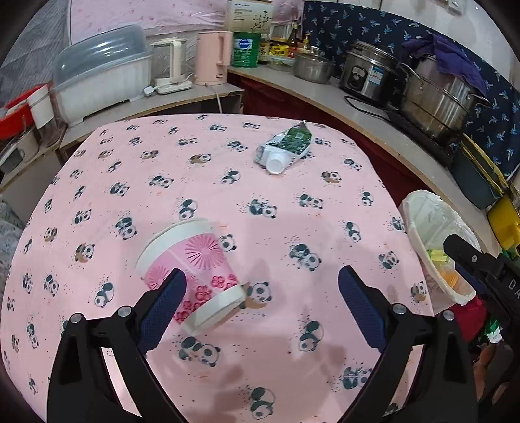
Q1. If a curtain were drawn across the photo starting from the left edge, would the big steel pot at pixel (369, 66) be hidden before the centre is?
A1. No

Q2. Of the right or left border of the picture, which does the white bag at pixel (428, 218) sit nearer to?
A2. Right

Q3. Cutting away the image from the bottom up, is the tall pink kettle at pixel (214, 44) gone before the white cap at pixel (277, 162)?
A3. No

